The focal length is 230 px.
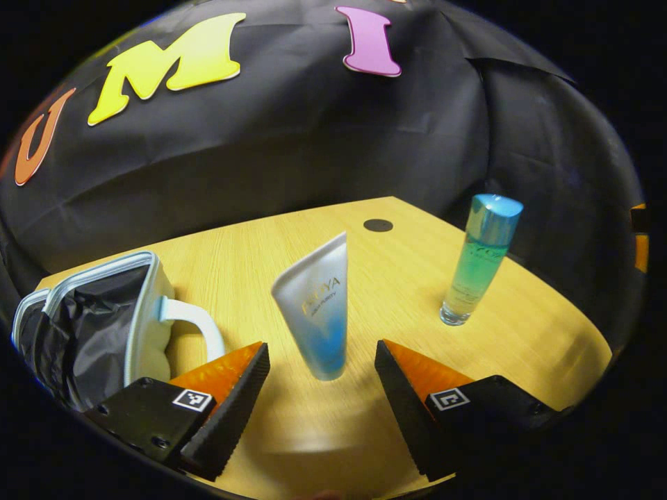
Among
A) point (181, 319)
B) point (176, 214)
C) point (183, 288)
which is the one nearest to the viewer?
point (181, 319)

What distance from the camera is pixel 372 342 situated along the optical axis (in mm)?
181

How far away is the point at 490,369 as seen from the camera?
139 mm

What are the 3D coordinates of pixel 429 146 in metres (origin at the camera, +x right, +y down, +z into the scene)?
(0.244, -0.297, 0.460)

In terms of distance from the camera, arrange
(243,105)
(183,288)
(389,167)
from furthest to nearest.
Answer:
(389,167) → (243,105) → (183,288)

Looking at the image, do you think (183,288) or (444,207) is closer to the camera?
(183,288)

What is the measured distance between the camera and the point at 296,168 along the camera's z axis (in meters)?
0.406

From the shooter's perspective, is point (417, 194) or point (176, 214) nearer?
point (176, 214)

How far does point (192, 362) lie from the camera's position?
15.2cm

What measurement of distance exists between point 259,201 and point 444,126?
0.498m

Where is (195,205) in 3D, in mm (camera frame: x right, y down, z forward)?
(-270, -100, 364)

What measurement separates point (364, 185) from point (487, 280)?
0.392 meters

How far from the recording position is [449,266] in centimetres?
27.8

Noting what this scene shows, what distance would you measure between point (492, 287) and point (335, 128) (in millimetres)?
424

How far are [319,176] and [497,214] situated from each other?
0.374m

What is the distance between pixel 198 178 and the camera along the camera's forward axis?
0.336 meters

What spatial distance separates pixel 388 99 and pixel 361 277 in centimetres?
45.2

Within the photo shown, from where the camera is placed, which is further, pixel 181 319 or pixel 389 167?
pixel 389 167

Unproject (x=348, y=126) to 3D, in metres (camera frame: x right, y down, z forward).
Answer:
(0.033, -0.293, 0.390)

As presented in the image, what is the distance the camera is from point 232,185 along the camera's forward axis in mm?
375

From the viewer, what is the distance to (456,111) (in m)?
0.390

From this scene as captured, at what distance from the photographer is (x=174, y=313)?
0.521 feet

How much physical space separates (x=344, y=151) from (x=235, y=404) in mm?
477
